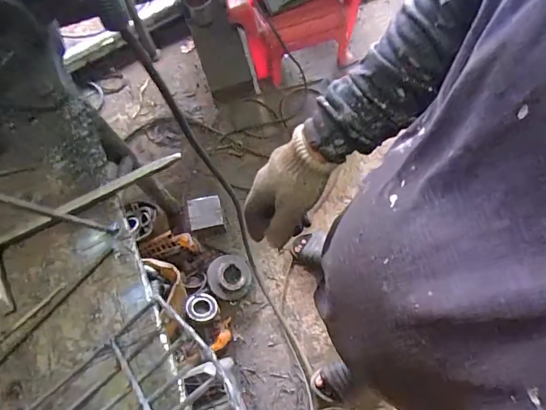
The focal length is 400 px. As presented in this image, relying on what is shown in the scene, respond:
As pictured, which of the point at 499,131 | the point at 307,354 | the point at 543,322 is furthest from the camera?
the point at 307,354

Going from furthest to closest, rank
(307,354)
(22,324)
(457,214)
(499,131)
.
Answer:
(307,354) > (22,324) > (457,214) > (499,131)

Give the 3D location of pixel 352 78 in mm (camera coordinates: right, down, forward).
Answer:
(80, -128, 407)

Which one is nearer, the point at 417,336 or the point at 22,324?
the point at 417,336

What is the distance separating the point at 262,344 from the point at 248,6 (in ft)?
3.418

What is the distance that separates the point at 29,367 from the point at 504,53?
1.472 feet

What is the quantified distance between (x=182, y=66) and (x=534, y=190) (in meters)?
1.486

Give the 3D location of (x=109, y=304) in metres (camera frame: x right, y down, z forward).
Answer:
(-0.158, 0.096, 0.388)

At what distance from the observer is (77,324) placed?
38.8 cm

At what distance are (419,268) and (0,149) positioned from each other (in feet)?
1.435

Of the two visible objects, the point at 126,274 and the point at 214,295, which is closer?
the point at 126,274

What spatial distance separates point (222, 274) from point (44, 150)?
819mm

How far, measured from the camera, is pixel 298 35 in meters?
1.324

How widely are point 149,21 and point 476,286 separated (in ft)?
5.361

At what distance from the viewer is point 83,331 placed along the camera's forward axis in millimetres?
384

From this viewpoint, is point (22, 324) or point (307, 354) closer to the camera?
point (22, 324)

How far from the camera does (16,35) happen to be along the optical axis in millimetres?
407

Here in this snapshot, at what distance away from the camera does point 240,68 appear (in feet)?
4.437

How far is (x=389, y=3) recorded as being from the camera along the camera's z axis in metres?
1.610

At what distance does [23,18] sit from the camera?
1.325 ft

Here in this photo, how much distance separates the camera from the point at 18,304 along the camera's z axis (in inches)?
15.54

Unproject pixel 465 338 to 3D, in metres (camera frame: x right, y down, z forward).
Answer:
(0.107, 0.075, 0.224)

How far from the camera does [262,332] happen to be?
1217mm
